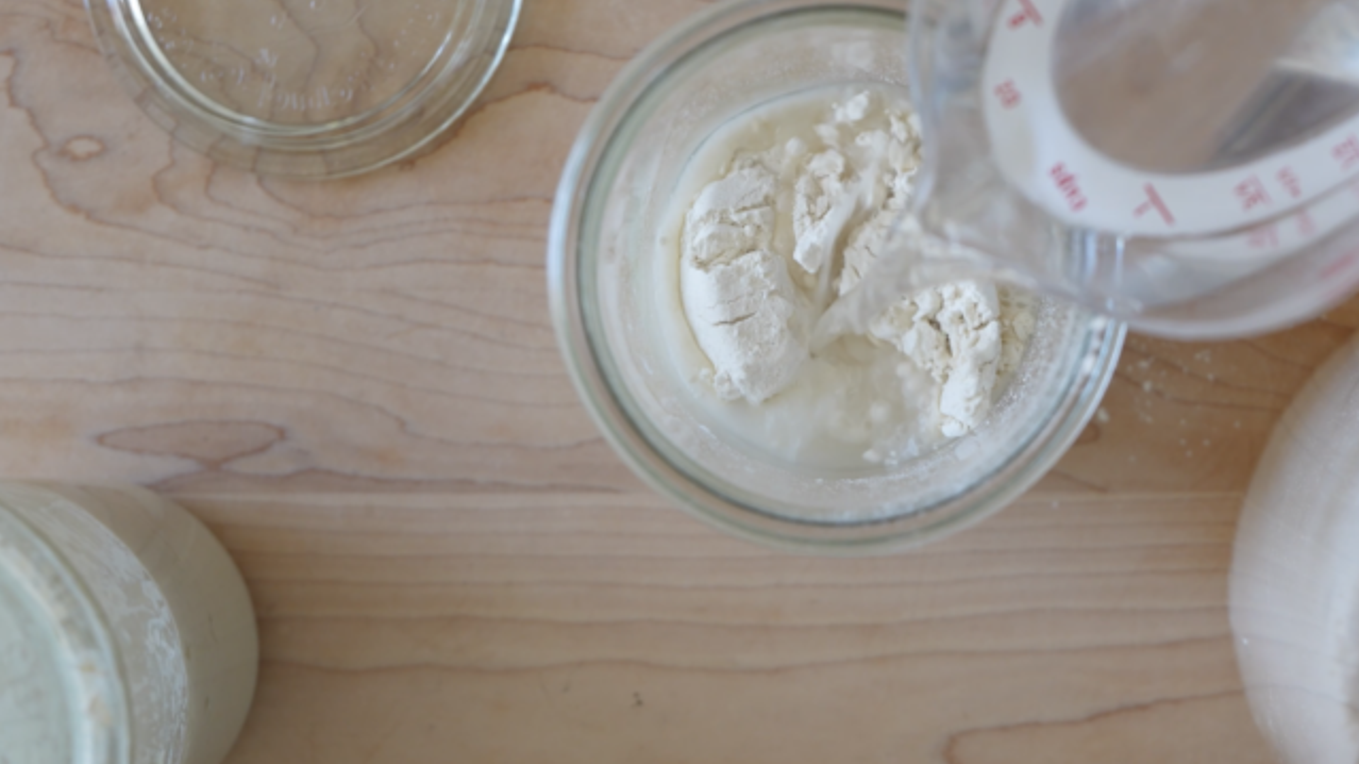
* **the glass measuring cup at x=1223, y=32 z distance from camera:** 27 centimetres.
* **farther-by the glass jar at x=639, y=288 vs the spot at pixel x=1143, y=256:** 4 centimetres.
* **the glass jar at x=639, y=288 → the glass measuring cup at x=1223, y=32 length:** 12 centimetres.
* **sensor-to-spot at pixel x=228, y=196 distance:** 32 centimetres.
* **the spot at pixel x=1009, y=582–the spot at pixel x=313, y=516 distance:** 14 centimetres.
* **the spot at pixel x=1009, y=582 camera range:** 31 centimetres.
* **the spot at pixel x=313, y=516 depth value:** 32 centimetres.
